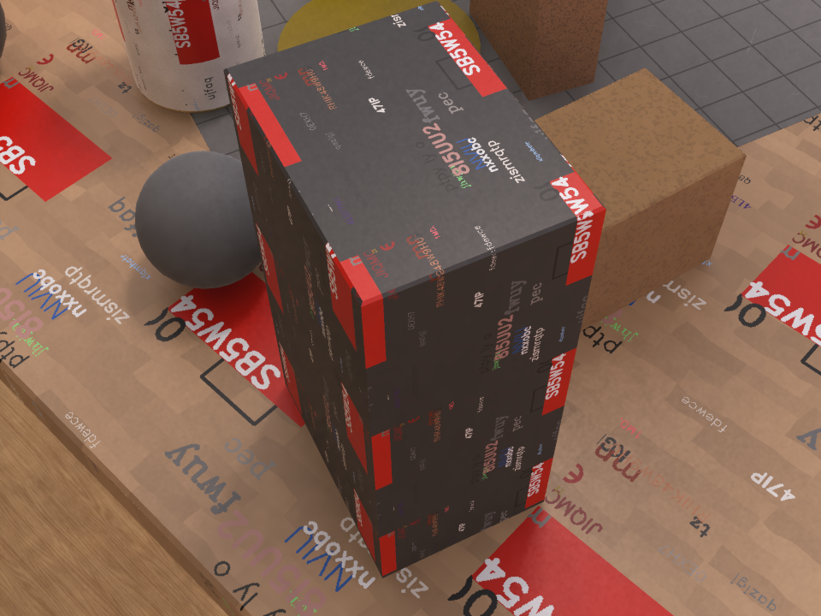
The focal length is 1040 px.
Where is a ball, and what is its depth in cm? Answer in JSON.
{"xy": [197, 221], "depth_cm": 40.5}
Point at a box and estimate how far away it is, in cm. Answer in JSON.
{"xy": [416, 273], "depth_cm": 24.4}
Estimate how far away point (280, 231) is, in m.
0.30
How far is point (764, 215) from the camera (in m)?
0.47
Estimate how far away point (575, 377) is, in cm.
42.0
